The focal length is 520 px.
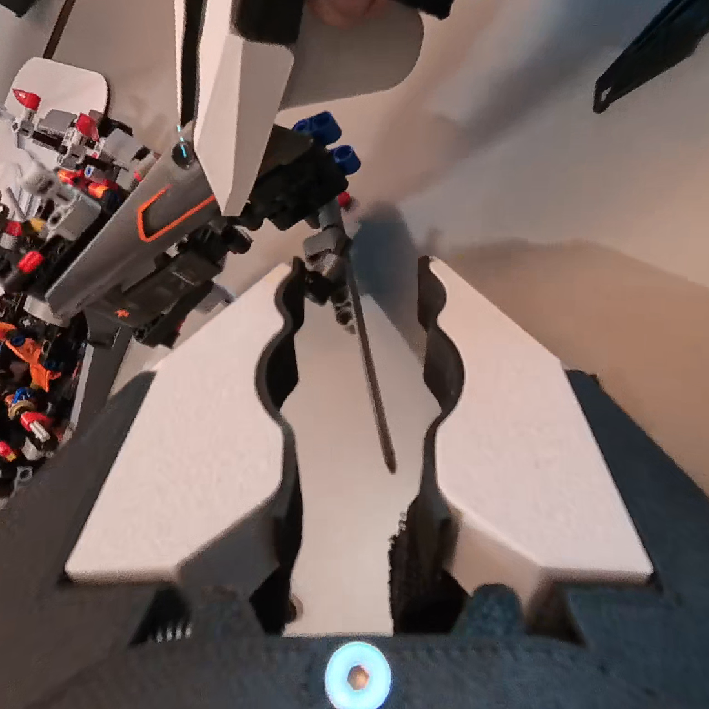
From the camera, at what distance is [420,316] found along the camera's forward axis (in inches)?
5.12

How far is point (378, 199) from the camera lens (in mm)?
205

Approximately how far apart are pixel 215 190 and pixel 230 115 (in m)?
0.03

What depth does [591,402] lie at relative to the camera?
0.09m

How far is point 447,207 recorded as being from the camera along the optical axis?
187 mm

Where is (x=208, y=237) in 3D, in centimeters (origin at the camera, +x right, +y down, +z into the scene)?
(-5.2, -4.2, 18.3)

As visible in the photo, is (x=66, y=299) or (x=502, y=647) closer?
(x=502, y=647)

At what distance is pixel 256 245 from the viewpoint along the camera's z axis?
9.46 inches

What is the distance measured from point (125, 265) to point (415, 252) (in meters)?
0.10

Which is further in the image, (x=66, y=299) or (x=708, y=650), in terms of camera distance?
(x=66, y=299)

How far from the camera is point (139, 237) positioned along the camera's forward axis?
0.547 feet

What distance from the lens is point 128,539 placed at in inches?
2.67

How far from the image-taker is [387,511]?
0.19 meters

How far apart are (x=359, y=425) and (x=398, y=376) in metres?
0.02

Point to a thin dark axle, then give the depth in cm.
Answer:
(369, 369), 19.0 cm

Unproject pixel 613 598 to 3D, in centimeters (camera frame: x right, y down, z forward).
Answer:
(3.0, 2.8, 6.1)

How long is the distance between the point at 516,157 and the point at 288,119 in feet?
0.35
